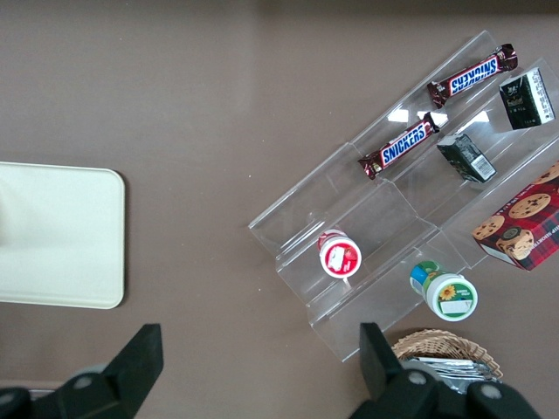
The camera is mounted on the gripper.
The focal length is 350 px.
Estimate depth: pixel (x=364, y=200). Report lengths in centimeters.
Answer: About 59.2 cm.
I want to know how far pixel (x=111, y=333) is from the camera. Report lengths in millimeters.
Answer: Somewhere near 641 mm.
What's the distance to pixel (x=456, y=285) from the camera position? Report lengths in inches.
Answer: Approximately 14.9 in.
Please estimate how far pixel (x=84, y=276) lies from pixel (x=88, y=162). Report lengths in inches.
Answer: My estimate is 8.0 in.
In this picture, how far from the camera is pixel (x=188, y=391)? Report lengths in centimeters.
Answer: 65.2 cm.
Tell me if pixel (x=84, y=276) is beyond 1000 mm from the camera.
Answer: Nope
